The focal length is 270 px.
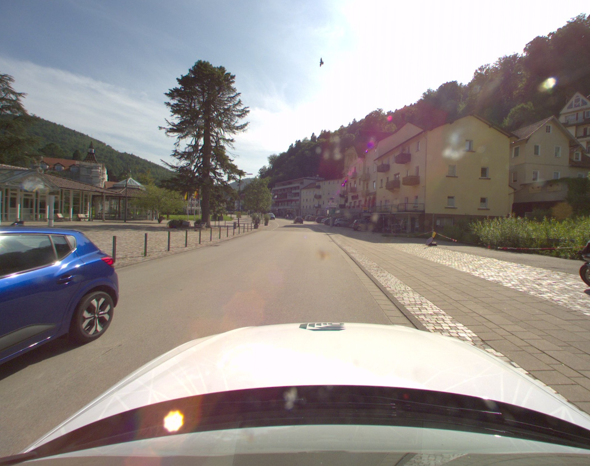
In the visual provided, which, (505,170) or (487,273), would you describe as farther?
(505,170)

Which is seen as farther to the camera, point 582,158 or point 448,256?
point 582,158

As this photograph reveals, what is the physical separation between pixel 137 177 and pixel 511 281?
194 feet

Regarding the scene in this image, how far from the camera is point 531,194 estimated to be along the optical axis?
111 ft

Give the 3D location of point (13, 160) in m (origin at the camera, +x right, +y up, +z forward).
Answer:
(-37.01, 9.52, 39.26)

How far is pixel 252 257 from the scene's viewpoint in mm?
11253

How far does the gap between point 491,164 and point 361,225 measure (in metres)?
17.6

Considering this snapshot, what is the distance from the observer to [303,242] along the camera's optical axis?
18.7 meters

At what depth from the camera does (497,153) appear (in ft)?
103

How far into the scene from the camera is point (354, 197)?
6301 centimetres

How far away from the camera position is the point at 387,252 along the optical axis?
1255 centimetres

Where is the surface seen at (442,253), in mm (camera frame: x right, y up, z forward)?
(6747, -923, 12050)

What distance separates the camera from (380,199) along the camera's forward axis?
151ft

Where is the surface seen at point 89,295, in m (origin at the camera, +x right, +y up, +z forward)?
(-2.56, -0.77, 3.74)

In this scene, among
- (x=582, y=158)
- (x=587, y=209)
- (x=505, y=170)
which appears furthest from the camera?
(x=582, y=158)

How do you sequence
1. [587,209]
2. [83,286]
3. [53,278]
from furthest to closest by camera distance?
1. [587,209]
2. [83,286]
3. [53,278]

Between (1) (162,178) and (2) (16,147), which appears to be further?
(2) (16,147)

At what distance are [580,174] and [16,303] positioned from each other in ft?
179

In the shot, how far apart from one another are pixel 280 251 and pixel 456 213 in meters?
27.2

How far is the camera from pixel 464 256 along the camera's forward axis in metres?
10.7

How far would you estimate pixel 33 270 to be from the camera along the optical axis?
3.13 m

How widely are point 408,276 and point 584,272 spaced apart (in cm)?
367

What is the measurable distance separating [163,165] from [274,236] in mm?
13168
